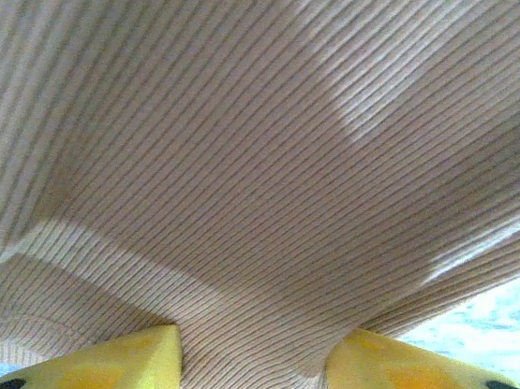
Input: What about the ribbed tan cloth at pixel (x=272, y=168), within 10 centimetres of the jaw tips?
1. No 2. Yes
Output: 2.
